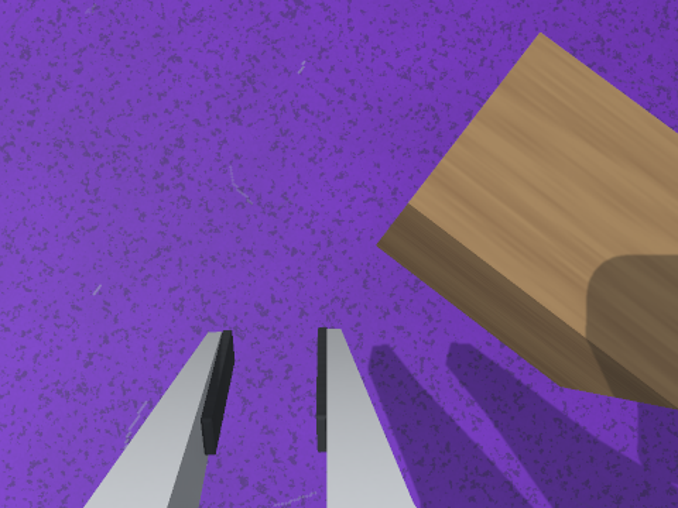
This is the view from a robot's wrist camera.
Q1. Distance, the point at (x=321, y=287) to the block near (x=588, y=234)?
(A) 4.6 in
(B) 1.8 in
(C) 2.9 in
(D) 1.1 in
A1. C

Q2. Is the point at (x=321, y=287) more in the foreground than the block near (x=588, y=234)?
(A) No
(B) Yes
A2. A

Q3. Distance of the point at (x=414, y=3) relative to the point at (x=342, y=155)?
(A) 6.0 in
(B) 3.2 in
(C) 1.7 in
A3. C

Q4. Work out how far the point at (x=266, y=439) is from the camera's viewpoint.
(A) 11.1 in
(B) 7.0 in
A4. B

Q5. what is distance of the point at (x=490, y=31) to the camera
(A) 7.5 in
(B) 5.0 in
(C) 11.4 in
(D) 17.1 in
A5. A

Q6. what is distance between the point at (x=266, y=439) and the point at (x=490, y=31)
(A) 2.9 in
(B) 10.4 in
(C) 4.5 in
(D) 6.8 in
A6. C

